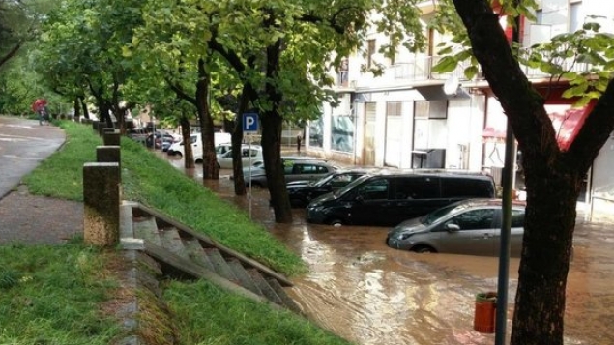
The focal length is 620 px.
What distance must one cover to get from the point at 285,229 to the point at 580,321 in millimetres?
8119

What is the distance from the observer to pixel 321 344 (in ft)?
17.3

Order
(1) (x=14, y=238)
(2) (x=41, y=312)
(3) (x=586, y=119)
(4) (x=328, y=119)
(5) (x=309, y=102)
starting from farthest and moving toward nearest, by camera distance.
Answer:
1. (4) (x=328, y=119)
2. (5) (x=309, y=102)
3. (1) (x=14, y=238)
4. (3) (x=586, y=119)
5. (2) (x=41, y=312)

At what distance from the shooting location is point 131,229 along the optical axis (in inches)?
277

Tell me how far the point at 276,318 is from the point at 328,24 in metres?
9.33

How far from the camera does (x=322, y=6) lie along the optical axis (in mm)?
13287

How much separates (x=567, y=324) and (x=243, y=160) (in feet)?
71.1

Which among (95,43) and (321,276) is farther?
(95,43)

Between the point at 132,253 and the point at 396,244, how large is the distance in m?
8.42

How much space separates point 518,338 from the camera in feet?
18.8

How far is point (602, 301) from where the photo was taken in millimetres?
10283

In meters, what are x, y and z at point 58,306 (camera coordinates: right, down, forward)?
(-1.68, 0.91, 4.15)

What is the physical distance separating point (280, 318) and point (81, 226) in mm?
3094

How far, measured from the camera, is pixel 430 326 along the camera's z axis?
345 inches

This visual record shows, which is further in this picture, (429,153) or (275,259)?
(429,153)

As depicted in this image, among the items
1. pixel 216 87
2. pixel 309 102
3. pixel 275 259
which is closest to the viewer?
pixel 275 259

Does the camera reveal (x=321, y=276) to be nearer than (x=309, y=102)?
Yes

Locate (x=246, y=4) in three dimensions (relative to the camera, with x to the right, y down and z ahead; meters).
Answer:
(-1.14, -3.14, 11.63)

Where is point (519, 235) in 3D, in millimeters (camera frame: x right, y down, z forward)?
(4243, 1255, 12515)

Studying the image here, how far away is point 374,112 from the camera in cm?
3504

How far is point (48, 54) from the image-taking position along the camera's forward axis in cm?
2272

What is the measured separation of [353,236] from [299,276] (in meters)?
4.60

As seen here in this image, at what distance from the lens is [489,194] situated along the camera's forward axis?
16.6 metres
